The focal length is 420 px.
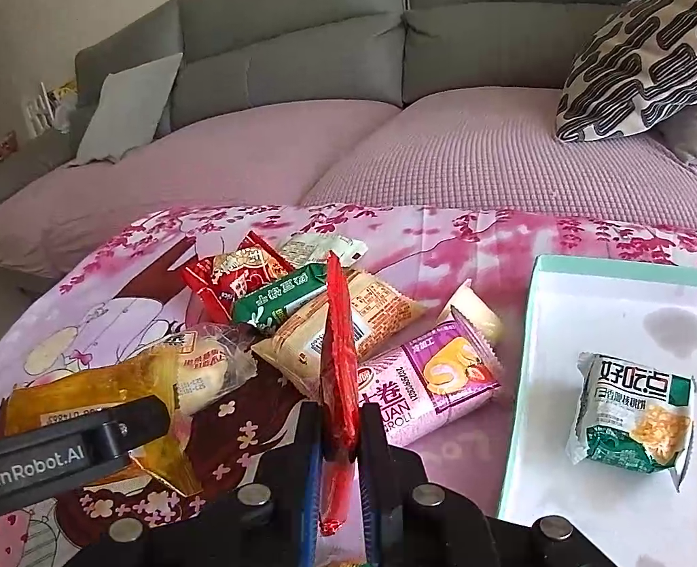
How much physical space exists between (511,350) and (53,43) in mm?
2485

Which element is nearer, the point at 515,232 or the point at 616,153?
the point at 515,232

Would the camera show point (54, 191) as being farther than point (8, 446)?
Yes

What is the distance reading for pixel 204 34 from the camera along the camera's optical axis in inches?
44.00

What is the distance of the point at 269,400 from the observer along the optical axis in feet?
0.842

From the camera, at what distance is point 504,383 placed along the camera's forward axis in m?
0.230

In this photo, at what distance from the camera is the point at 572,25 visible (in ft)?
2.226

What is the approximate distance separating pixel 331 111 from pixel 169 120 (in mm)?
667

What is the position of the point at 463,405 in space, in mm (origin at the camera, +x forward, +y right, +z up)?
(201, 59, -61)

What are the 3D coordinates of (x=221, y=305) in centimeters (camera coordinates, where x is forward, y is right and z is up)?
(30.6, -9.6, -1.6)

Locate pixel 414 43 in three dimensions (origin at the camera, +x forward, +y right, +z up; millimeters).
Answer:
(876, 162, 576)

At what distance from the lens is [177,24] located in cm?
117.1

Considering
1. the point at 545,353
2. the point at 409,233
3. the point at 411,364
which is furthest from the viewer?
the point at 409,233

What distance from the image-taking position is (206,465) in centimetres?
22.3

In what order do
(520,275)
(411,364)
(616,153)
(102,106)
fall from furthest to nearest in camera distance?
(102,106) → (616,153) → (520,275) → (411,364)

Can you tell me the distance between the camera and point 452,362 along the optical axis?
208mm

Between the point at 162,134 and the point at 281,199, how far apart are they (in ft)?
3.046

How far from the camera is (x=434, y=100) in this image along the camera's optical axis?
80.3 centimetres

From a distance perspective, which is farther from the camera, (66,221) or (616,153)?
(66,221)

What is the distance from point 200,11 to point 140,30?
338 mm

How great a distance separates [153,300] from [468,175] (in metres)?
0.359

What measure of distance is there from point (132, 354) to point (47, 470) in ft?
0.813

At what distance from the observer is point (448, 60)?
32.98 inches
